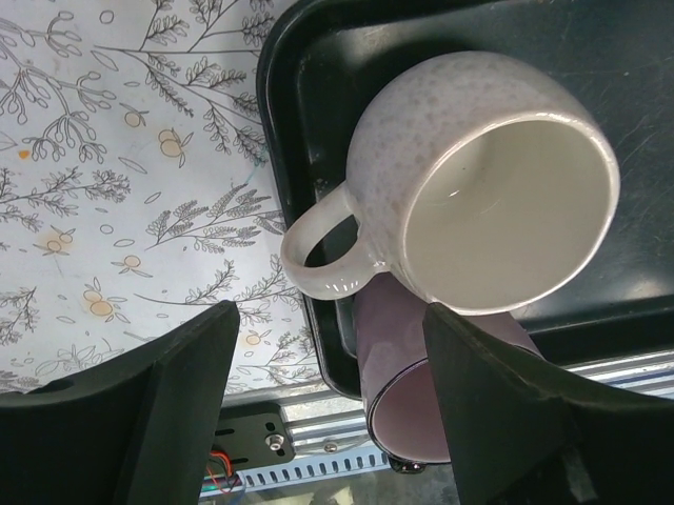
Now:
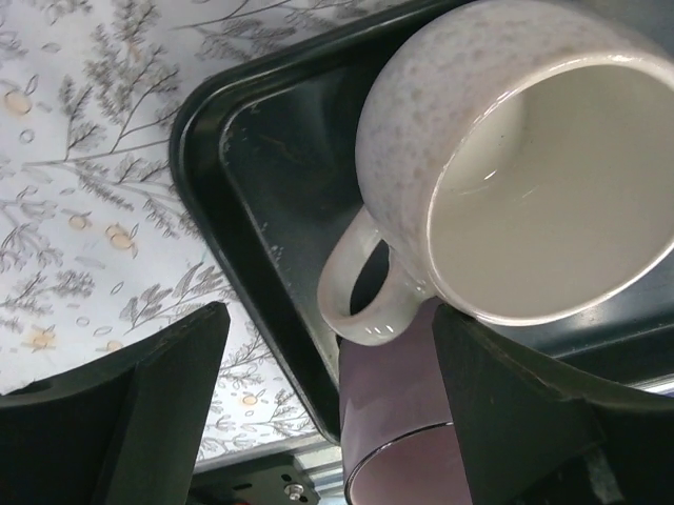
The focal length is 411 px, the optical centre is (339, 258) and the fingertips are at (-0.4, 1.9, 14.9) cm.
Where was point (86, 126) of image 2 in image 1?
[171, 19]
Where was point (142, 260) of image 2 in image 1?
[187, 171]
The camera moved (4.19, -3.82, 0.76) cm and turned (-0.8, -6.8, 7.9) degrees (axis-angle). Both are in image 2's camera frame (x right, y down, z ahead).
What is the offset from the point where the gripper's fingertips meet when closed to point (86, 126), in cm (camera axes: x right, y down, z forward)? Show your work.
In image 1: (171, 19)
Lens distortion: small
Corrected for the turn = (171, 19) rotated by (0.8, 6.8, -7.9) degrees = (194, 43)
Parallax in x = 194 − 86 = 108 px
Pixels from centre = 194 − 339 = -145 px
Depth = (focal length × move right − pixels from centre × move ahead) / parallax = (411 × 4.19 − (-145) × 0.76) / 108 = (1722.09 − (-110.2)) / 108 = 1832.29 / 108 = 17.0 cm
Right of the camera = (x − centre x) × depth / focal length = (86 − 339) × 17.0 / 411 = -10.5 cm
Down from the camera = (y − centre y) × depth / focal length = (126 − 258) × 17.0 / 411 = -5.5 cm
Offset = (right, down, depth) − fingertips = (-10.5, -5.5, 17.0) − (-0.4, 1.9, 14.9) = (-10.1, -7.4, 2.1) cm
If I closed now, would that point be between the fingertips? no
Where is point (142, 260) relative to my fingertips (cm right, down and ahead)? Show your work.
In image 1: (187, 171)
Lens distortion: small
Corrected for the turn = (187, 171) rotated by (0.8, 6.8, -7.9) degrees = (230, 186)
Parallax in x = 230 − 142 = 88 px
Pixels from centre = 230 − 339 = -109 px
Depth = (focal length × move right − pixels from centre × move ahead) / parallax = (411 × 4.19 − (-109) × 0.76) / 88 = (1722.09 − (-82.84)) / 88 = 1804.93 / 88 = 20.5 cm
Right of the camera = (x − centre x) × depth / focal length = (142 − 339) × 20.5 / 411 = -9.8 cm
Down from the camera = (y − centre y) × depth / focal length = (260 − 258) × 20.5 / 411 = 0.1 cm
Offset = (right, down, depth) − fingertips = (-9.8, 0.1, 20.5) − (-0.4, 1.9, 14.9) = (-9.4, -1.8, 5.6) cm
If I closed now, would that point be between the fingertips? no
